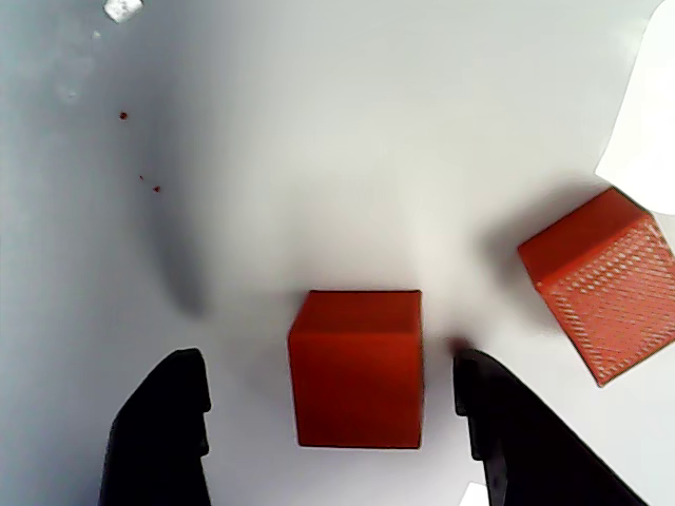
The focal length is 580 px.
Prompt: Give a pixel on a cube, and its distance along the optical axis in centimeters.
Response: (x=359, y=369), 9.1 centimeters

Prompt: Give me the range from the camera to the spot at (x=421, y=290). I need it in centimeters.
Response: 10.7

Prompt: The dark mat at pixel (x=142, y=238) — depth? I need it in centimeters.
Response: not in the image

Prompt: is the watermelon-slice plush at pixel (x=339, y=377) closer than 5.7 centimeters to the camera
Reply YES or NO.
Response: not in view

